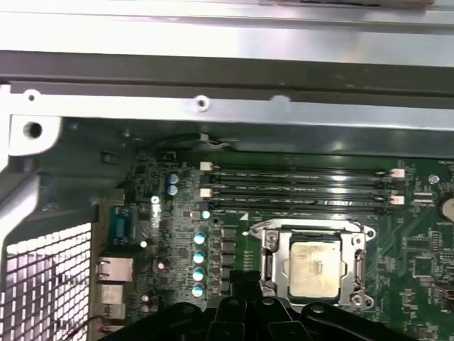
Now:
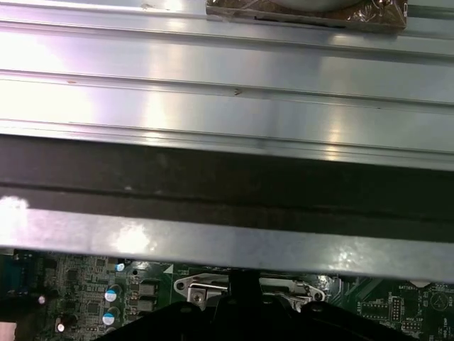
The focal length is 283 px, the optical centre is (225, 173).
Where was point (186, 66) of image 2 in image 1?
[242, 46]
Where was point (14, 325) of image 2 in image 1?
[131, 260]
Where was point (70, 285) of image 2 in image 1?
[162, 233]
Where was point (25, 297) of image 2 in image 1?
[125, 244]
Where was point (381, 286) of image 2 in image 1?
[422, 223]
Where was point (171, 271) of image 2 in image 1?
[246, 218]
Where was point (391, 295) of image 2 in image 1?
[430, 230]
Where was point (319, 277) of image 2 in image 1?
[371, 217]
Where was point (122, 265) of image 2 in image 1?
[205, 214]
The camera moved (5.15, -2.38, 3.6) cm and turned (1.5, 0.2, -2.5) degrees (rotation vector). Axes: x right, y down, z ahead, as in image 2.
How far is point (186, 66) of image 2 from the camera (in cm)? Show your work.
Match in image 1: (242, 46)
Lens distortion: small
Corrected for the turn = (242, 46) rotated by (-1.5, -0.2, 2.5) degrees = (246, 56)
Parallax in x = 246 - 186 = 60 px
Pixels from centre = 246 - 225 = 21 px
Depth = (focal length × move right - pixels from centre × move ahead) / parallax = (283 × 5.15 - 21 × 3.6) / 60 = (1457.45 - 75.6) / 60 = 1381.85 / 60 = 23.0 cm
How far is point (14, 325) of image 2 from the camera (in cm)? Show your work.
Match in image 1: (131, 260)
Lens distortion: small
Corrected for the turn = (131, 260) rotated by (-1.5, -0.2, 2.5) degrees = (125, 264)
Parallax in x = 125 - 14 = 111 px
Pixels from centre = 125 - 225 = -100 px
Depth = (focal length × move right - pixels from centre × move ahead) / parallax = (283 × 5.15 - (-100) × 3.6) / 111 = (1457.45 - (-360)) / 111 = 1817.45 / 111 = 16.4 cm
